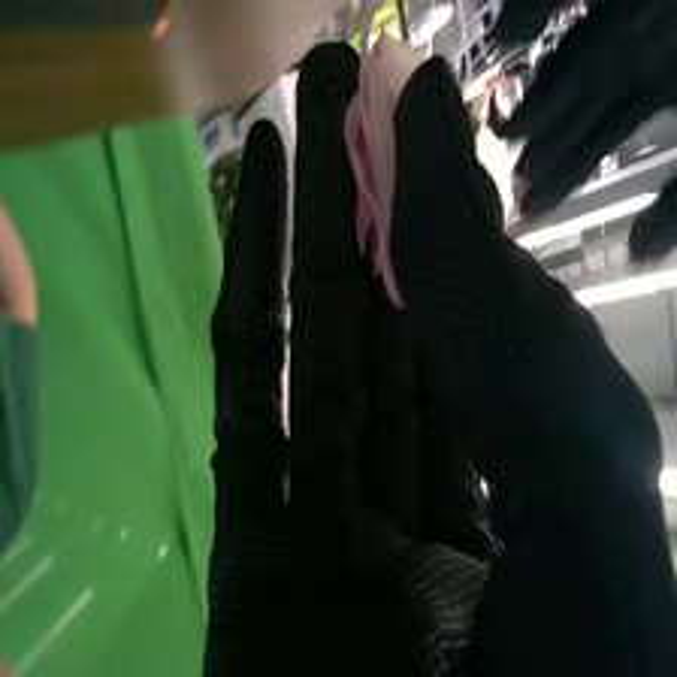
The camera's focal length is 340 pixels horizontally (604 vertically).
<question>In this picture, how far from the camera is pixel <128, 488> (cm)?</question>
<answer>Approximately 110.5 centimetres.</answer>
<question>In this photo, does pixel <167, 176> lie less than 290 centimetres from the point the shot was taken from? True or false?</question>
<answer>True.</answer>
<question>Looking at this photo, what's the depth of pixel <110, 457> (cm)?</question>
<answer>Around 106.5 centimetres.</answer>
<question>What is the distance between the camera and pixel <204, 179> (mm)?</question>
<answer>About 1371 millimetres from the camera.</answer>
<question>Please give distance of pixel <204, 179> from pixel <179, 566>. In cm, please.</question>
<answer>Roughly 83.5 centimetres.</answer>
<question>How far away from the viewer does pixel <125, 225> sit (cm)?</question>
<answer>Around 114.6 centimetres.</answer>
